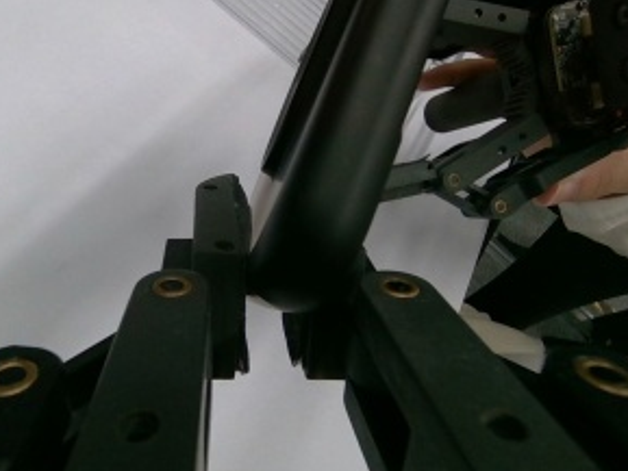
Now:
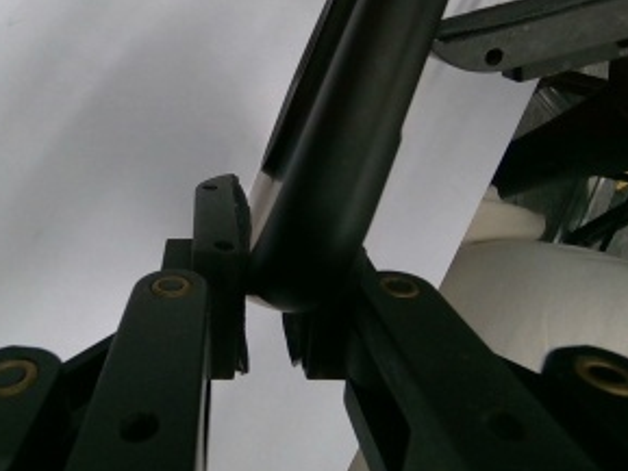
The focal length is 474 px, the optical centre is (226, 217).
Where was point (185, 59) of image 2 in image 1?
[197, 151]
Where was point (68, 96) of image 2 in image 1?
[101, 166]
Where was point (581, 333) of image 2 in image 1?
hidden
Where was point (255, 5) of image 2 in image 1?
[253, 120]
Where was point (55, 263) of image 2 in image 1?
[73, 296]
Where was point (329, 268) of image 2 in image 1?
on the gripper
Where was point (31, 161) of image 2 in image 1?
[65, 210]
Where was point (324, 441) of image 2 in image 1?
out of view
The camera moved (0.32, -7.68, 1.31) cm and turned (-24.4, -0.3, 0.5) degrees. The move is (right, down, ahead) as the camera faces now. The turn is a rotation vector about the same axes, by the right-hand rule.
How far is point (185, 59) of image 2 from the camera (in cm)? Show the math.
Match in image 1: (197, 151)
Lens distortion: small
Corrected for the turn = (197, 151) rotated by (24.4, 0.3, -0.5) degrees = (193, -83)
Parallax in y = -83 - 59 = -142 px
Pixels from centre = -83 - 217 = -300 px
Depth = (focal length * move down - pixels from centre * move ahead) / parallax = (474 * (-7.68) - (-300) * 1.31) / (-142) = (-3640.32 - (-393)) / (-142) = -3247.32 / (-142) = 22.9 cm
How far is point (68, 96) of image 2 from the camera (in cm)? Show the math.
Match in image 1: (101, 166)
Lens distortion: small
Corrected for the turn = (101, 166) rotated by (24.4, 0.3, -0.5) degrees = (83, -61)
Parallax in y = -61 - 96 = -157 px
Pixels from centre = -61 - 217 = -278 px
Depth = (focal length * move down - pixels from centre * move ahead) / parallax = (474 * (-7.68) - (-278) * 1.31) / (-157) = (-3640.32 - (-364.18)) / (-157) = -3276.14 / (-157) = 20.9 cm
